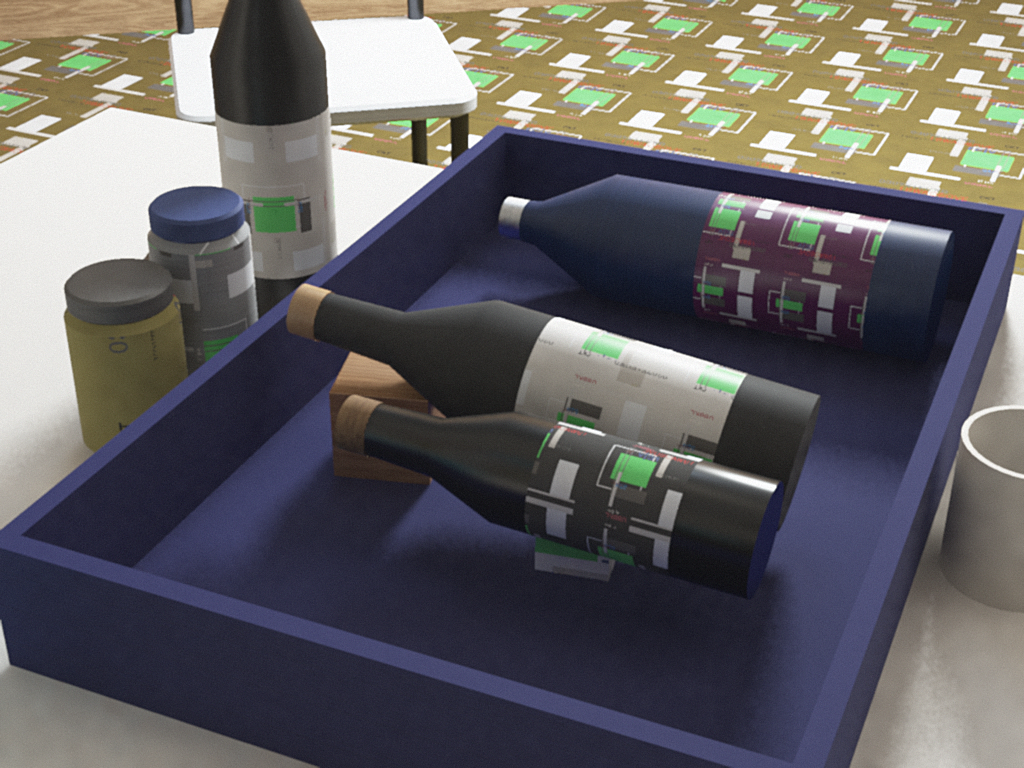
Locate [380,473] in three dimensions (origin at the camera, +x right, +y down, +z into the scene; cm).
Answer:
(-7.7, 5.2, 90.5)

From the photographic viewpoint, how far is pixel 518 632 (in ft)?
2.589

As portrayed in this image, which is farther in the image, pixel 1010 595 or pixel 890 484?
pixel 890 484

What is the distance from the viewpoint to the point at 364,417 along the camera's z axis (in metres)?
0.810

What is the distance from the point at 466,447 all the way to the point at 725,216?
334 mm

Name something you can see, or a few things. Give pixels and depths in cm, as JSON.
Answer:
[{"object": "bottle", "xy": [573, 379], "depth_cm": 82.0}]

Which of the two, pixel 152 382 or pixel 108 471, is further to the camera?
pixel 152 382

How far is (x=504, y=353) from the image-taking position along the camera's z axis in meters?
0.832

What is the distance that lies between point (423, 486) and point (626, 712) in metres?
0.219

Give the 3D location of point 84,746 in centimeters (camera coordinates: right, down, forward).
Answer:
(-20.0, 16.9, 72.1)

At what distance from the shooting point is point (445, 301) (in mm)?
1105

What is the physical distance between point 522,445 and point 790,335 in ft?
1.118

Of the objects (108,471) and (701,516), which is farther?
(108,471)

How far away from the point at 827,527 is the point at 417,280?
0.370m

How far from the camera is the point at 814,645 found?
0.781 meters

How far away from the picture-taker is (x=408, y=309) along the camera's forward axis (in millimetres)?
1094

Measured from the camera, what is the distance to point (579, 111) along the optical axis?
11.540 ft

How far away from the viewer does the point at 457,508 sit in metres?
0.884
